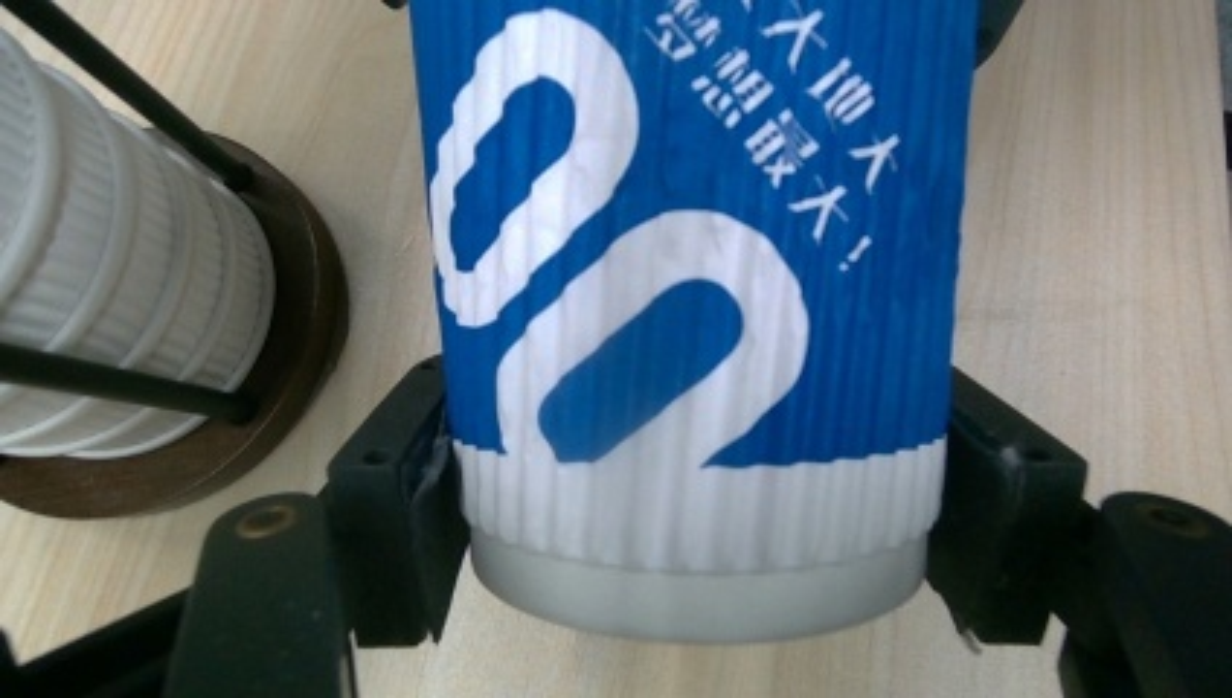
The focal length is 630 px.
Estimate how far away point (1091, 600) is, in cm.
6.3
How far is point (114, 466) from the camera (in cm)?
15.7
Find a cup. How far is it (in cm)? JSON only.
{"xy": [695, 152], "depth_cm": 5.1}
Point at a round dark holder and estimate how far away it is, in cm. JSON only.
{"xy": [65, 487], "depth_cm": 15.7}
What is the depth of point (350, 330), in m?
0.173
